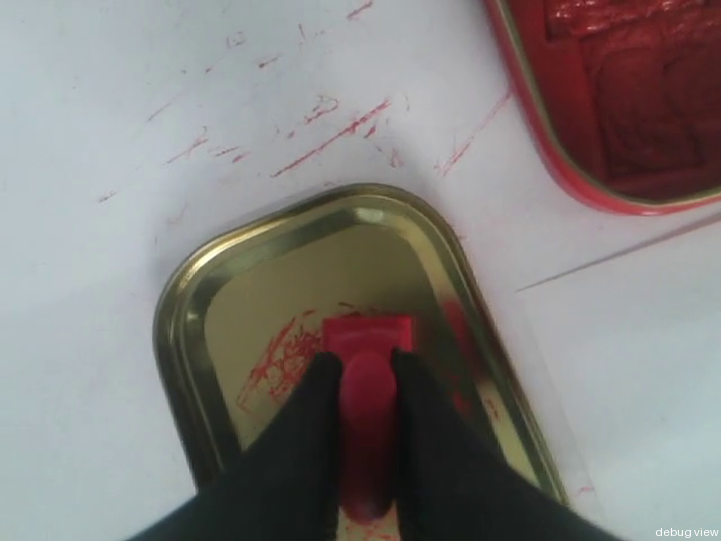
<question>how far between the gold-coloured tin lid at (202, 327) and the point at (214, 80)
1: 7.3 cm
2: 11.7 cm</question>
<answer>1: 7.3 cm</answer>
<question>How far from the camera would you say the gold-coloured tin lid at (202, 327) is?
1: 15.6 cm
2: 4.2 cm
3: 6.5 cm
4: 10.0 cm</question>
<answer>1: 15.6 cm</answer>
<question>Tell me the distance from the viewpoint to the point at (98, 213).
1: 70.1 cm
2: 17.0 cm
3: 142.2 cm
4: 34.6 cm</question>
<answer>2: 17.0 cm</answer>
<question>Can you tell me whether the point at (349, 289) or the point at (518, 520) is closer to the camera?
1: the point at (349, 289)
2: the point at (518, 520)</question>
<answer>2: the point at (518, 520)</answer>
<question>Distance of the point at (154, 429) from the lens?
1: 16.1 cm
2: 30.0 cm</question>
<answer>1: 16.1 cm</answer>
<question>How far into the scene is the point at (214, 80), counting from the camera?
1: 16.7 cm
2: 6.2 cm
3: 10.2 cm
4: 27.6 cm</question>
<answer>1: 16.7 cm</answer>
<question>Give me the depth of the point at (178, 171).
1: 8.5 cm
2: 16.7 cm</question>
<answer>2: 16.7 cm</answer>
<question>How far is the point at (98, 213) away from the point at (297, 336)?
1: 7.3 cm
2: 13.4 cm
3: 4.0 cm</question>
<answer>1: 7.3 cm</answer>
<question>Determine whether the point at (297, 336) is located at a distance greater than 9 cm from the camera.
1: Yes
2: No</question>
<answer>1: Yes</answer>
